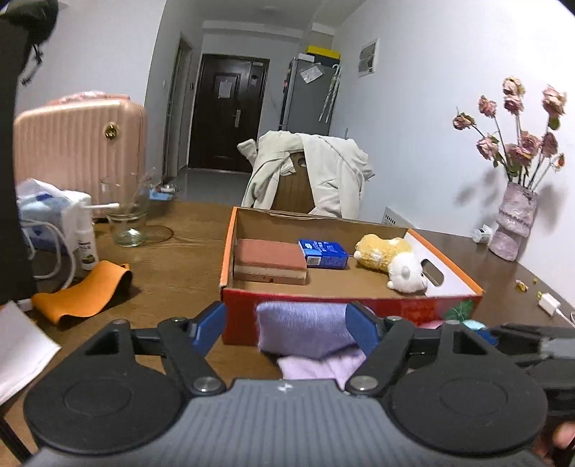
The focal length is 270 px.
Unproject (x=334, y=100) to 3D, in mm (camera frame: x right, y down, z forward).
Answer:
(540, -1578, 2707)

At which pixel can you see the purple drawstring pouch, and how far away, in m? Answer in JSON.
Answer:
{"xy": [306, 332], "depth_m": 0.189}

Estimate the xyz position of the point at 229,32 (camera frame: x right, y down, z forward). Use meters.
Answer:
(-0.947, -3.456, 3.405)

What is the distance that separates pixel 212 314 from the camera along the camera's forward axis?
4.71 inches

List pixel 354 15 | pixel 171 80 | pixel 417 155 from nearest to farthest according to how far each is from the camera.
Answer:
pixel 417 155, pixel 354 15, pixel 171 80

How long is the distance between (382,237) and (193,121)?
4477 mm

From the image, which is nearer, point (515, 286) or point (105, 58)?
point (515, 286)

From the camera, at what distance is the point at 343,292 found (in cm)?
36.6

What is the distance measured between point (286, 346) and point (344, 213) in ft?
3.246

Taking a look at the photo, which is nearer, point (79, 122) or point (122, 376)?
point (122, 376)

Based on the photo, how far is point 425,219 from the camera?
1.222 m

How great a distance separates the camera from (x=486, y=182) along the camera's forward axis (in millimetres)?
820

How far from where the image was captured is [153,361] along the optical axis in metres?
0.205

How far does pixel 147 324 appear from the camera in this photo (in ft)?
0.813

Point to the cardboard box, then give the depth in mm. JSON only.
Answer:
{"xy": [359, 284], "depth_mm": 395}

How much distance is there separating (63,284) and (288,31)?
15.259 feet

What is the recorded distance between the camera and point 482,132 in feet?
2.685

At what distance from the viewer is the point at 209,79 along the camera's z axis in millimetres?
3800

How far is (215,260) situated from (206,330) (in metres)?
0.295
